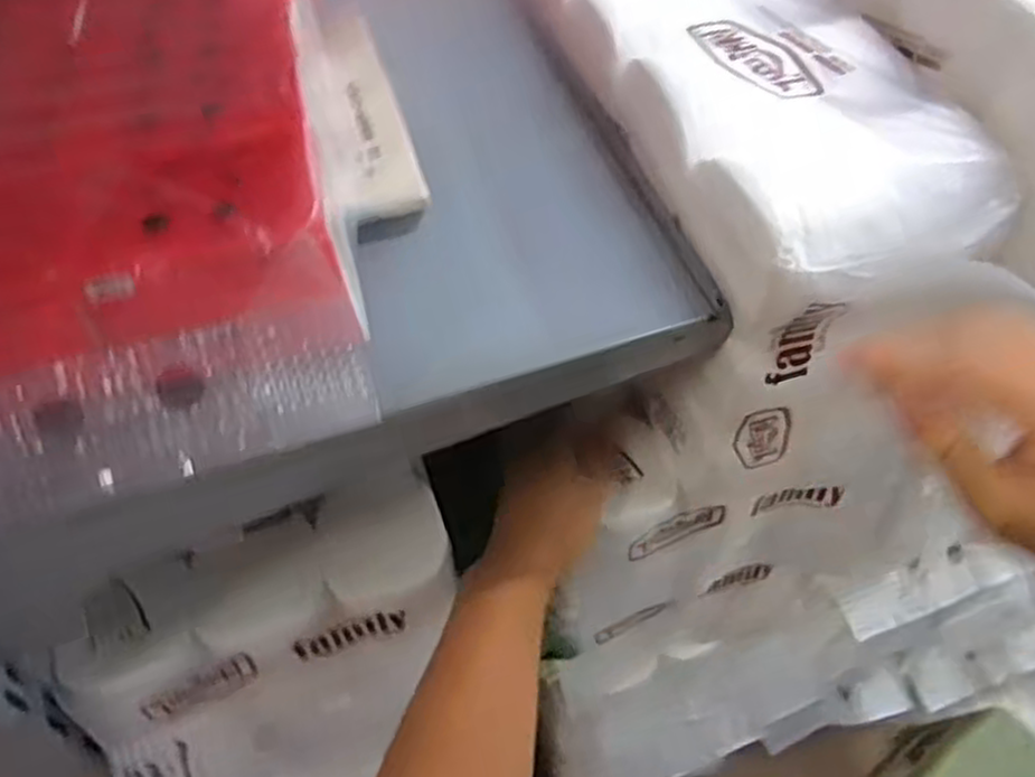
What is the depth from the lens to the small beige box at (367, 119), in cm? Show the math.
Edges: (325, 21), (393, 221)
Physical size across the line of sight ≈ 12.2 cm
Size in the image = √((393 - 325)² + (221 - 21)²) = 211 px
Focal length ≈ 820 px
Depth = focal length · physical size / size in the image = 820 · 12.2 / 211 = 47.4 cm
